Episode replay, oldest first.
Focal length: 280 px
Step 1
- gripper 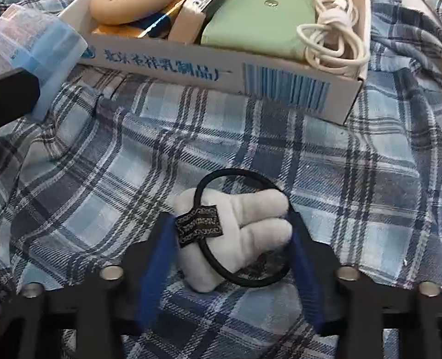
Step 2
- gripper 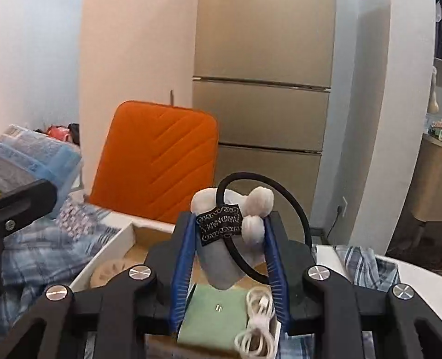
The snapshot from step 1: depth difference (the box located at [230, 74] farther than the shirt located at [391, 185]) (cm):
3.1
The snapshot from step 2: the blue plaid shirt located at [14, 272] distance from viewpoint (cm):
28.5
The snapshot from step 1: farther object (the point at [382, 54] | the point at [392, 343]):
point at [382, 54]
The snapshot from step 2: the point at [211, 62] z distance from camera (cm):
97.3
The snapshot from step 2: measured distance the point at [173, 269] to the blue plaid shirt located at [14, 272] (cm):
34.4
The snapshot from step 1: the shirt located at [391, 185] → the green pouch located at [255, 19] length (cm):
13.1
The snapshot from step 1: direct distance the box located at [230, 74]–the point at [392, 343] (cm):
16.9
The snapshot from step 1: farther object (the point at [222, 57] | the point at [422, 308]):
point at [222, 57]
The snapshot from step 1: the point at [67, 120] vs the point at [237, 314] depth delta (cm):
5.3
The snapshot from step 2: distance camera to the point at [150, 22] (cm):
140.9
